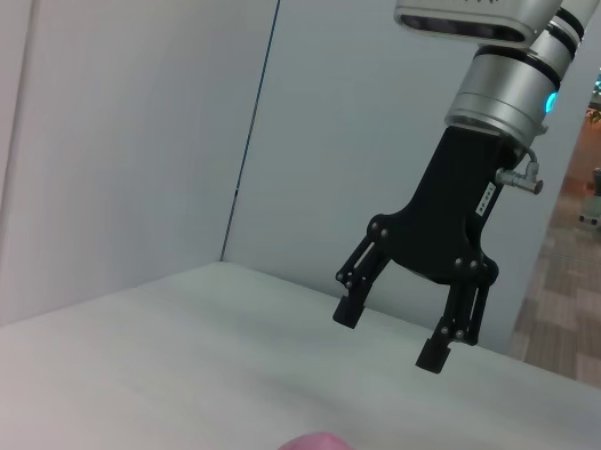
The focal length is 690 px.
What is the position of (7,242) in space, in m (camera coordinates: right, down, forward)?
(-0.231, 0.014, 0.559)

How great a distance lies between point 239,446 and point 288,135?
1.592ft

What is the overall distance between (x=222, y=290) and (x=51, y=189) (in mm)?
260

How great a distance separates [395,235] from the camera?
0.423 meters

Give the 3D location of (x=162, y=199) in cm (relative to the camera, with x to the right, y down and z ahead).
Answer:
(-14.7, -2.7, 74.6)

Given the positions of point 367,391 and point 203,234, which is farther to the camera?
point 203,234

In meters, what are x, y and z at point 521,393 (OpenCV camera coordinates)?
(0.221, 0.169, 0.695)

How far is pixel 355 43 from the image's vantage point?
0.847 m

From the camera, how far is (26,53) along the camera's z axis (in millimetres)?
526

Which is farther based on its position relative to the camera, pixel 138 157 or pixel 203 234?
pixel 203 234

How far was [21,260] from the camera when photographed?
57.8cm

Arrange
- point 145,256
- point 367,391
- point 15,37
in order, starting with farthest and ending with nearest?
1. point 145,256
2. point 367,391
3. point 15,37

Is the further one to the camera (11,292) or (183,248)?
(183,248)

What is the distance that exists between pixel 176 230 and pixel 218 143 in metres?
0.118

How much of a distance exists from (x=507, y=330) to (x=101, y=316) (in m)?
0.475

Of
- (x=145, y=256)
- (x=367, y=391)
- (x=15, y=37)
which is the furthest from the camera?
(x=145, y=256)

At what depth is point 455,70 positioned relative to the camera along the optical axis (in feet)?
2.674

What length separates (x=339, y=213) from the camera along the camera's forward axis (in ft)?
2.871

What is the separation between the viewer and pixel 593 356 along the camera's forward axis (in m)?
3.228

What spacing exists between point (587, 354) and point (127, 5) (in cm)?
313.2

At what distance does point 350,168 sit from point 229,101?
0.556 ft

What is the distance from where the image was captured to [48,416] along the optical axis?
46.0cm

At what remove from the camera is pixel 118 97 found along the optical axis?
63.5 cm
